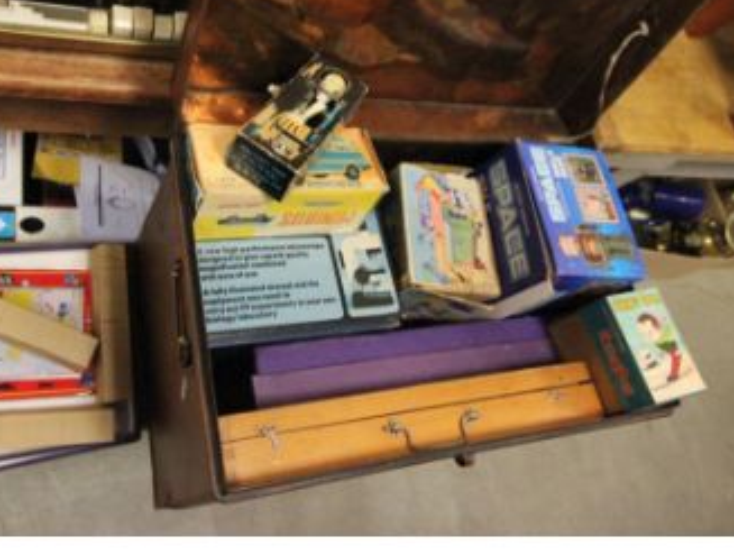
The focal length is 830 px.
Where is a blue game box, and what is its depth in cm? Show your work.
Pixel: (557, 221)
Edge pixels: (503, 149), (604, 286)
Size in the image = √((604 − 503)² + (286 − 149)²) = 170 px
Physical size ≈ 19.2 cm
Distance = focal length × physical size ÷ size in the image = 830 × 19.2 ÷ 170 = 93.7 cm
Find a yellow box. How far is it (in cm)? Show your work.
Pixel: (301, 205)
Edge pixels: (196, 191), (387, 185)
Size in the image = √((387 − 196)² + (191 − 185)²) = 191 px
Physical size ≈ 20.1 cm
Distance = focal length × physical size ÷ size in the image = 830 × 20.1 ÷ 191 = 87.3 cm
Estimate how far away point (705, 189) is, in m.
1.361
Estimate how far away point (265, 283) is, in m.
0.920
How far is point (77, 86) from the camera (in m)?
0.868
